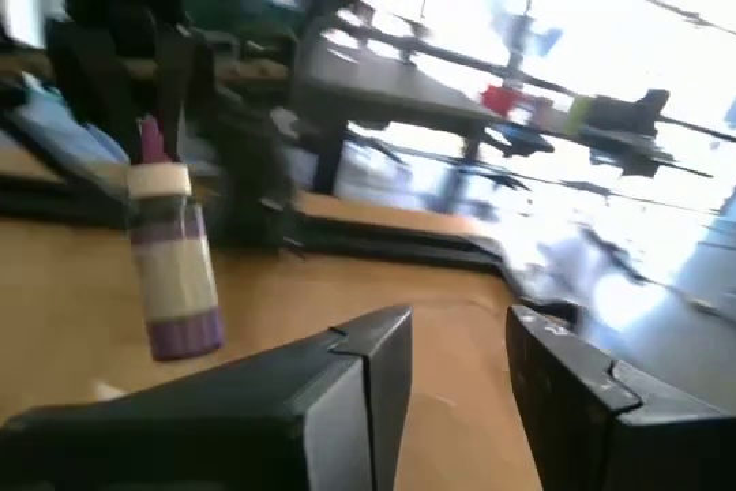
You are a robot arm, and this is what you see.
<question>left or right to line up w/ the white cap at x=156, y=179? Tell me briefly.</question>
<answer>My answer: left.</answer>
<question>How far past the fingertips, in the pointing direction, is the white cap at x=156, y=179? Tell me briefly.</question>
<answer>11.5 cm more.</answer>
